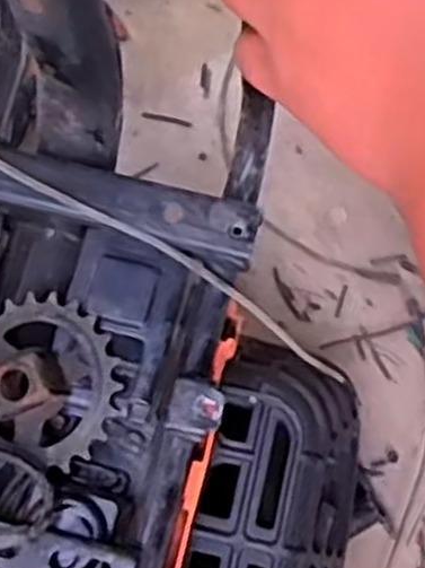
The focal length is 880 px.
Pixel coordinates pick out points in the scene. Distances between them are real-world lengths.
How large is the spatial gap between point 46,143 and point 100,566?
21.9 cm

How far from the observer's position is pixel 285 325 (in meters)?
0.729

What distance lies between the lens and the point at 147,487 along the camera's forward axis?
43.9 centimetres

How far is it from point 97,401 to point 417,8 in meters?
0.285

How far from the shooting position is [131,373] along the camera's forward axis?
0.444 metres

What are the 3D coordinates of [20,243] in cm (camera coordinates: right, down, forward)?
(-10.6, -2.3, 49.3)

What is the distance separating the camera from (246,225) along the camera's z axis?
1.477 feet

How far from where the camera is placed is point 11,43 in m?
0.453

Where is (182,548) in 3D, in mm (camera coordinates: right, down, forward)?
(-16, 141, 487)

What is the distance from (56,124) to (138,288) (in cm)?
10.2

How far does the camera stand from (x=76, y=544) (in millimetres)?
428

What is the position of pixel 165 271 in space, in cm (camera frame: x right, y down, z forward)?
(-2.4, -0.7, 46.2)

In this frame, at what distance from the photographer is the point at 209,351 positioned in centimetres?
45.6

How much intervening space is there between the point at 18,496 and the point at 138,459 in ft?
0.200

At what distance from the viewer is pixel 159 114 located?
77.3cm

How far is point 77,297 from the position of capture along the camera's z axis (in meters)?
0.450
